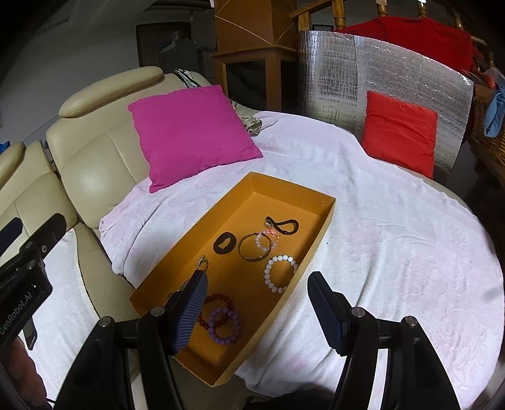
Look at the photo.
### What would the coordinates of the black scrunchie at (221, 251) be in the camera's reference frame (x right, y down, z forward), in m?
(-0.064, 0.055, 0.361)

